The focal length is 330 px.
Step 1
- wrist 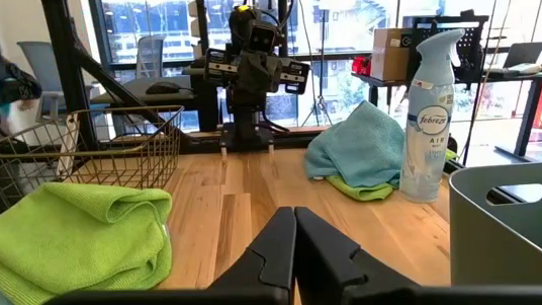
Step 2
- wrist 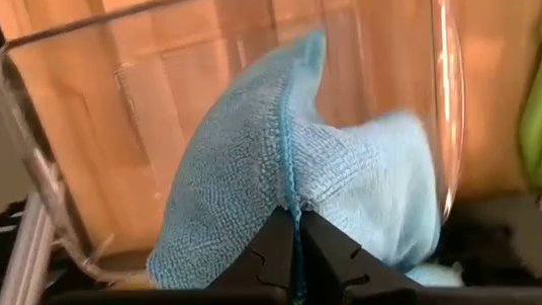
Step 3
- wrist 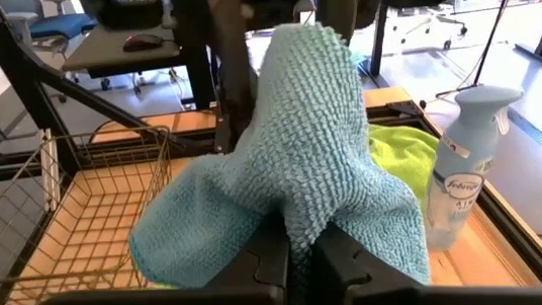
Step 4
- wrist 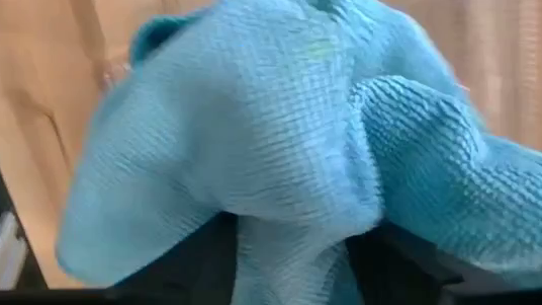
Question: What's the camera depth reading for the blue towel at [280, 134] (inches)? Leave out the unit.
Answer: 3.0

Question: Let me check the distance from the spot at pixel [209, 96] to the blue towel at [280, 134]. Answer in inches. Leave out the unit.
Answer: 0.8

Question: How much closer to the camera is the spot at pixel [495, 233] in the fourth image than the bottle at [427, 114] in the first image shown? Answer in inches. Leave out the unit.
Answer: 15.1

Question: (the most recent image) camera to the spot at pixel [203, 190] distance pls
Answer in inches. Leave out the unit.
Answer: 3.4

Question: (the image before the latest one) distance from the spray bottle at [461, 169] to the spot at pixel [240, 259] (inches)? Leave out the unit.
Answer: 14.9

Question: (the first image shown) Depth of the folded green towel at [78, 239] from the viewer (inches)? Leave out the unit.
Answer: 13.5

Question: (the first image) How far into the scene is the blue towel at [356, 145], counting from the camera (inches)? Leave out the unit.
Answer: 22.5

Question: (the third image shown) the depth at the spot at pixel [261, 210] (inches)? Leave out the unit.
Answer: 3.6

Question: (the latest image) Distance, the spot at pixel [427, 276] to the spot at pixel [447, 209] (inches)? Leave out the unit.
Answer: 0.9

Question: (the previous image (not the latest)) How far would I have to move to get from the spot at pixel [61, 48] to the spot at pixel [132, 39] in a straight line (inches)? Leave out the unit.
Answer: 84.3

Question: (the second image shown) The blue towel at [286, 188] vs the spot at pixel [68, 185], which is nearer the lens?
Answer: blue towel at [286, 188]

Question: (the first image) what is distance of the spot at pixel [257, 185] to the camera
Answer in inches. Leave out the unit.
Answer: 22.9

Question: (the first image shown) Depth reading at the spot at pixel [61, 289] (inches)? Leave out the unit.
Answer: 11.9

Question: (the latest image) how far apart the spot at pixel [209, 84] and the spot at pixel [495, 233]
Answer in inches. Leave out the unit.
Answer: 3.0

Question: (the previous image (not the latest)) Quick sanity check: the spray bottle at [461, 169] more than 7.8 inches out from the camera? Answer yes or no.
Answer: Yes

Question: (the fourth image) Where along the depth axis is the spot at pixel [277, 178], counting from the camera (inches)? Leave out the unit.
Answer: 3.0

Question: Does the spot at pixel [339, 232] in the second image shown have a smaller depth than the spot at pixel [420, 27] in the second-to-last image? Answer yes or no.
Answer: Yes

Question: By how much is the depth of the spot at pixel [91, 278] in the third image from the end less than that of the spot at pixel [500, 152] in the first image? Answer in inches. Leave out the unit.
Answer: 115.9

